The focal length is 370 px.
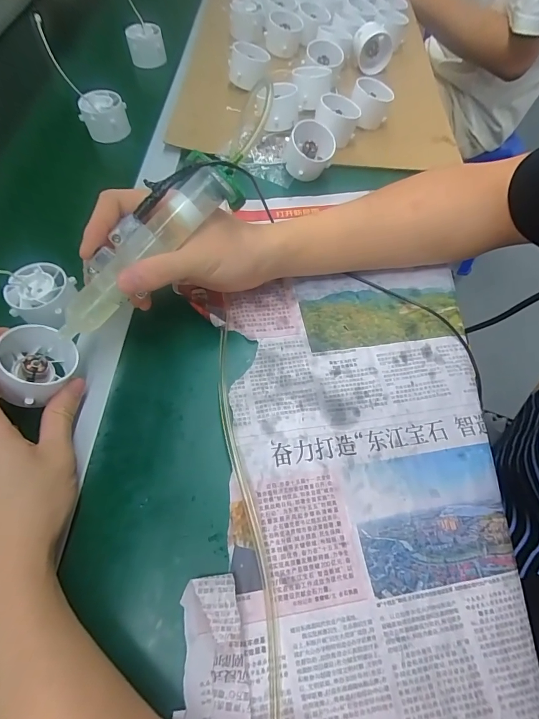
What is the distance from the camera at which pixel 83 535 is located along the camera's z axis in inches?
9.55

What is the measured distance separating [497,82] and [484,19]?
0.404ft

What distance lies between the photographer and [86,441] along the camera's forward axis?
0.277m

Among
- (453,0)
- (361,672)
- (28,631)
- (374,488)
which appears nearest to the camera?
(28,631)

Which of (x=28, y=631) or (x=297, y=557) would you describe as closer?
(x=28, y=631)

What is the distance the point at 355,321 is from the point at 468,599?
220mm

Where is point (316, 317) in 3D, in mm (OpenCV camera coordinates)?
(43, -38, 340)

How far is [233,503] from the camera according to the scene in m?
0.260

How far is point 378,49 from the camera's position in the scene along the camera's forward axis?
0.548m

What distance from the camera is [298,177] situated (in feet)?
1.392

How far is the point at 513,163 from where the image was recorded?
333 millimetres

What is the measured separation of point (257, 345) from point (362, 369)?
0.301ft

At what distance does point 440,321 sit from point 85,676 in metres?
0.350

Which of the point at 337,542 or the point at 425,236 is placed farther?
the point at 425,236

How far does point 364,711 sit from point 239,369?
0.755 ft

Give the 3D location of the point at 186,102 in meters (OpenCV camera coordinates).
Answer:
(-0.111, -0.345, 0.501)

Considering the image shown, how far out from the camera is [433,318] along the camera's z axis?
0.346m

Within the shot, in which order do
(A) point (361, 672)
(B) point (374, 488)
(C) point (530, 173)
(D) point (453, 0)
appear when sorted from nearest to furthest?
(A) point (361, 672) → (B) point (374, 488) → (C) point (530, 173) → (D) point (453, 0)

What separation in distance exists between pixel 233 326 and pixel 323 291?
95mm

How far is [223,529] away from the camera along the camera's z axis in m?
0.253

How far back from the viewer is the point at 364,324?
1.116 ft

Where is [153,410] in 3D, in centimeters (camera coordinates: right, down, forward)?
(-9.0, 4.0, 29.1)

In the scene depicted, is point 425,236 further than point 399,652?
Yes
